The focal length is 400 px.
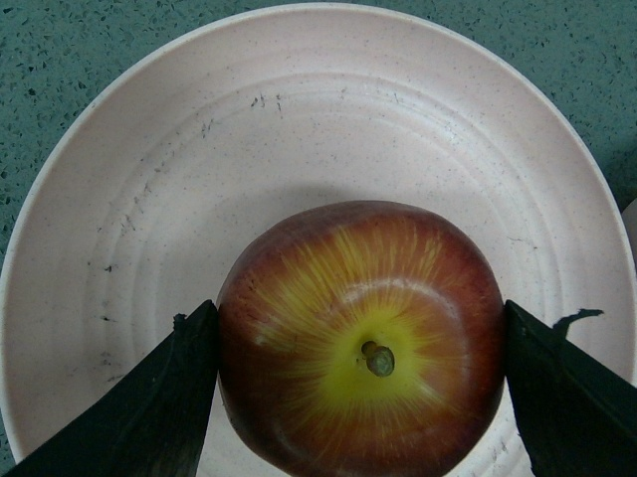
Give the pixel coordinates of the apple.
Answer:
(360,343)

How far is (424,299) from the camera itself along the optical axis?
8.6 cm

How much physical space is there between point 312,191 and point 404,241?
76mm

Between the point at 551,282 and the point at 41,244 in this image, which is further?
the point at 551,282

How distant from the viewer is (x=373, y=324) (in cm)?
8.6

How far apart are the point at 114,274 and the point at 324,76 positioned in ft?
0.352

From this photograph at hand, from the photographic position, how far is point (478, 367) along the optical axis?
0.289 feet

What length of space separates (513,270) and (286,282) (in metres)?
0.122

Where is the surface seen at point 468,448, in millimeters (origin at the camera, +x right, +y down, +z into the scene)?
(34, 46, 89)

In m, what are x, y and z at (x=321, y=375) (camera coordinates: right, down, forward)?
(0.001, 0.028, 0.085)

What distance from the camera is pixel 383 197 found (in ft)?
0.539

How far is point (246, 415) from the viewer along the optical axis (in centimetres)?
8.8

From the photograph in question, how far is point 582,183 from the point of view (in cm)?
16.0

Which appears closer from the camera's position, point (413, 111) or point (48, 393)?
point (48, 393)

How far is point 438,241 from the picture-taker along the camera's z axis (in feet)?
0.297

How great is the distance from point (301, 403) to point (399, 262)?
1.46 inches

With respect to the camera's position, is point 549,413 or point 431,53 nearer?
point 549,413

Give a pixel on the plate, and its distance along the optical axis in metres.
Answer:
(300, 110), 0.156 metres

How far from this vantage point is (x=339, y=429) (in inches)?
3.33
